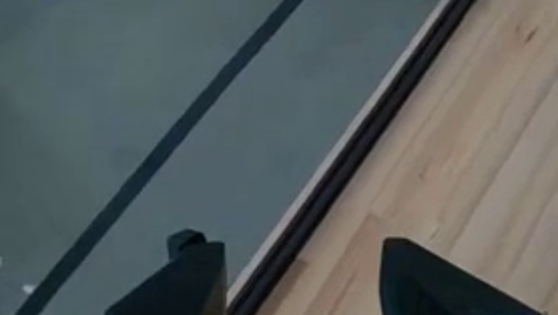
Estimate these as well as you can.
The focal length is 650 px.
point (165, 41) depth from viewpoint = 2.37 m
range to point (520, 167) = 0.65 m
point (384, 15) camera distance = 2.11 m
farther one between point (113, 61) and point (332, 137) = Point (113, 61)
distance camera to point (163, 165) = 2.00 m
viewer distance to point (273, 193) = 1.81 m
